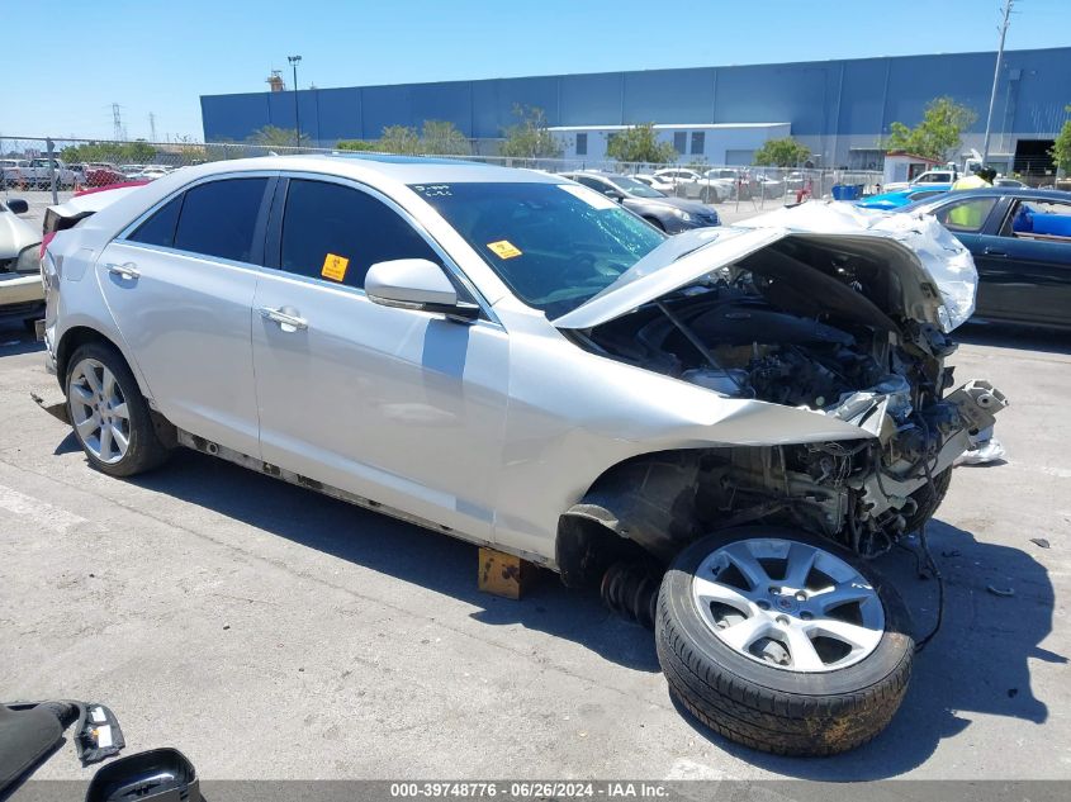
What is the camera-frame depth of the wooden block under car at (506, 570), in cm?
373.6
